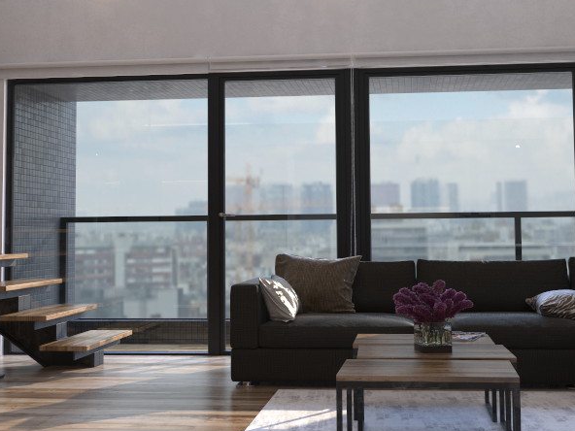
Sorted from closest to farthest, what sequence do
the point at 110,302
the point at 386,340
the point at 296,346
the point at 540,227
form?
the point at 386,340 → the point at 296,346 → the point at 540,227 → the point at 110,302

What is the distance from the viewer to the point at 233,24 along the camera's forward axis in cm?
623

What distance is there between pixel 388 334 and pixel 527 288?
144 centimetres

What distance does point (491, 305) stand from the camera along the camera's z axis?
5.39 meters

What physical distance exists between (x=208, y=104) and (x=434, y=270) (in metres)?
2.07

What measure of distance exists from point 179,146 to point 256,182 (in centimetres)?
64

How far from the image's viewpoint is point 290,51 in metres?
6.17

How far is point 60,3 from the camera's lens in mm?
6420

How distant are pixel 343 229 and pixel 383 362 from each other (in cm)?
276

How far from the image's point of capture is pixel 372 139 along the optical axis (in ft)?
20.2

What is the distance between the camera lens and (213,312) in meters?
6.26

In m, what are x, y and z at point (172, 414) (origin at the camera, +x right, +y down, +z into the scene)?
(-0.55, 0.96, 4.22)

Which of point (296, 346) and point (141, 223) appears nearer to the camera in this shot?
point (296, 346)

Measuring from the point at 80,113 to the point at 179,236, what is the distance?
1.19 metres

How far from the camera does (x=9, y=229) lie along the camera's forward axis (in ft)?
21.3

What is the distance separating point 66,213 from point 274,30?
6.70 feet

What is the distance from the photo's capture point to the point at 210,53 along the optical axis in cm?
626

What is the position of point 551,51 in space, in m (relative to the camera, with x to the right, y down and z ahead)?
(1.83, -1.14, 5.88)

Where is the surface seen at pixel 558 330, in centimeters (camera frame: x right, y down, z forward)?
(148, 63, 470)

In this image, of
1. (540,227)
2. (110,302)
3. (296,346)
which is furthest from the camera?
(110,302)

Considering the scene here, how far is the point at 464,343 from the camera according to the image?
3.98 m

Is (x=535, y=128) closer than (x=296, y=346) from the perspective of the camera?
No

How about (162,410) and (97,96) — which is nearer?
(162,410)
